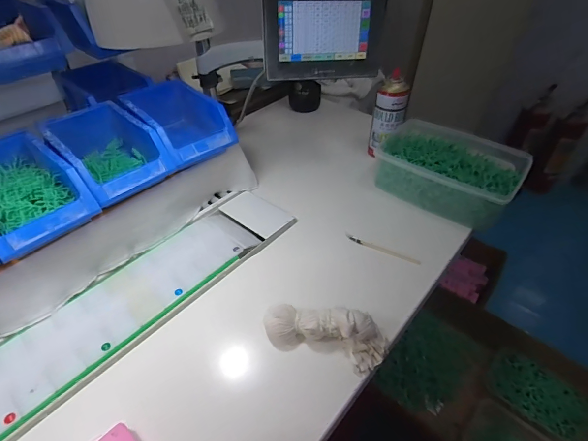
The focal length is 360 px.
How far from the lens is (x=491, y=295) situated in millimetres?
1542

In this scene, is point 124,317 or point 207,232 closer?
point 124,317

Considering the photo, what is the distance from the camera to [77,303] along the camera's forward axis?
0.516 meters

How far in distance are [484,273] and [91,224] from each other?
1.445 metres

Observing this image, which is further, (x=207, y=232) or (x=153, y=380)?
(x=153, y=380)

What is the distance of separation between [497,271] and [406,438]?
112.7 cm

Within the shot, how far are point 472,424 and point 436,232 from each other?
0.340 metres

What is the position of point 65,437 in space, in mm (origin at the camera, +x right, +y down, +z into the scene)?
(-373, 354, 590)

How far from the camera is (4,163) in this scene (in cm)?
52.1

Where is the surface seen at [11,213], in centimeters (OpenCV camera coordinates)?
(-35.7, -0.9, 45.5)

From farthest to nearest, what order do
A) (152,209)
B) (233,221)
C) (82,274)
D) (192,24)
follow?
(233,221), (152,209), (82,274), (192,24)

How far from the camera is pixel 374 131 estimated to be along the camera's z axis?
795mm

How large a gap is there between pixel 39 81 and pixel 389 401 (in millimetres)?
838

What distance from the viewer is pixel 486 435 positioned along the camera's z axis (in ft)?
2.061

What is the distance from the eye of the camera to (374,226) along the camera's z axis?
2.391 ft

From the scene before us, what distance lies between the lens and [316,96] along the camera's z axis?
98.4cm

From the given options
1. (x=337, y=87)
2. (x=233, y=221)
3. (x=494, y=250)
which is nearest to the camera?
(x=233, y=221)

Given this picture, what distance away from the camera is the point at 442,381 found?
0.685 metres

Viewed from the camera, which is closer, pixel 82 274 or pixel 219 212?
pixel 82 274

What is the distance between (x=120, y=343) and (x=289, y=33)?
52.6 centimetres

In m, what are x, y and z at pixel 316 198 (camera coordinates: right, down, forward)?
(0.050, -0.049, 0.806)

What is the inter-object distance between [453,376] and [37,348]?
687 millimetres

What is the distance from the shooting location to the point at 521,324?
1.528m
